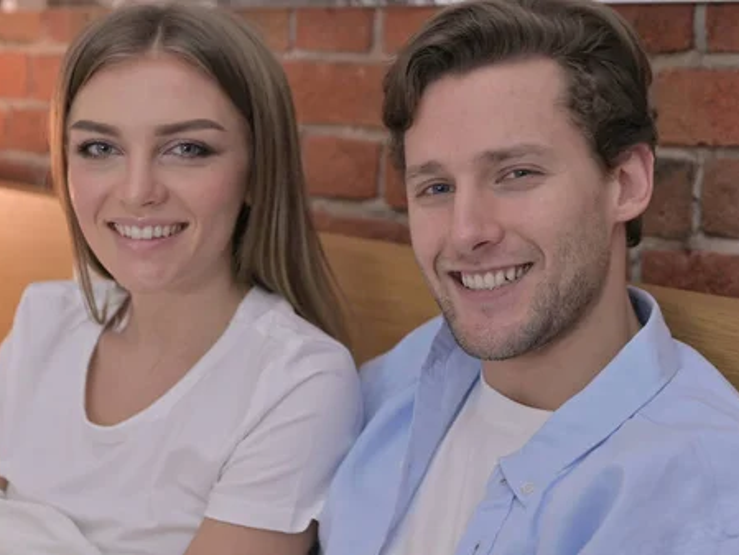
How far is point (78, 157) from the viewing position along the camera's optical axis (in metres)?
1.22

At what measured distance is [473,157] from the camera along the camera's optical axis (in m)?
0.95

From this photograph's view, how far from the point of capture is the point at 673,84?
1177 mm

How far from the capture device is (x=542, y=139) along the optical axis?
0.93m

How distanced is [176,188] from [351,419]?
320 mm

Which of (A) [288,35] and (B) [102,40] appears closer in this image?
(B) [102,40]

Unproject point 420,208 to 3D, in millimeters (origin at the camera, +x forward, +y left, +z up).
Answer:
(1022, -49, 67)

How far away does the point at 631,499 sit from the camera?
2.77 feet

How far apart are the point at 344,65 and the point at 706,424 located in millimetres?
829

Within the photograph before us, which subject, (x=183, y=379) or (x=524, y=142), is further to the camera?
(x=183, y=379)

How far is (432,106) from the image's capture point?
987 millimetres

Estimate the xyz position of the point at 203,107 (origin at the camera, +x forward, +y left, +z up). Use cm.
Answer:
(116, 18, 19)

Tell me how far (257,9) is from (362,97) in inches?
10.1

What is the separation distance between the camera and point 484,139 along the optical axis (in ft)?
3.09

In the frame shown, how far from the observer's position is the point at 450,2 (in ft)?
4.39

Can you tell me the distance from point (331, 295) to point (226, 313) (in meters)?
0.13

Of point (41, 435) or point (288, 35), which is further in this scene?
point (288, 35)

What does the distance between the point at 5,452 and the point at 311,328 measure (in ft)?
1.45

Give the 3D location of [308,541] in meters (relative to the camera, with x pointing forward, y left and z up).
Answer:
(1.17, 0.07, -0.29)

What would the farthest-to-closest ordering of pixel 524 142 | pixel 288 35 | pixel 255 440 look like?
pixel 288 35 → pixel 255 440 → pixel 524 142

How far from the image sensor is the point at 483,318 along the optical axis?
0.99m

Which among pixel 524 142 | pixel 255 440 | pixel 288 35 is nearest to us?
pixel 524 142

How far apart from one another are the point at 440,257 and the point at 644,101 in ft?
0.78
